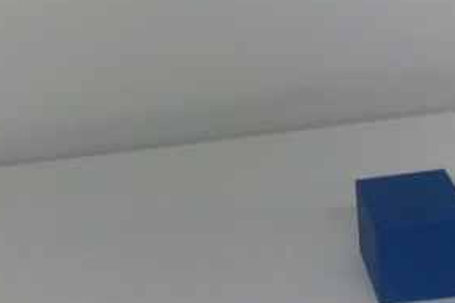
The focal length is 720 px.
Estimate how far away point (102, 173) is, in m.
0.575
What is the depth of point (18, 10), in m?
0.600
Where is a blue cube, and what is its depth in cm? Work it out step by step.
Pixel: (415, 219)
Opposite edges: (410, 174), (424, 298)
Apparent span = √((424 - 410)² + (298 - 174)²) = 125 px
Real span ≈ 6.7 cm
Distance from the camera = focal length · real span / apparent span = 720 · 6.7 / 125 = 38.6 cm
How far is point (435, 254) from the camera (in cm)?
37.5
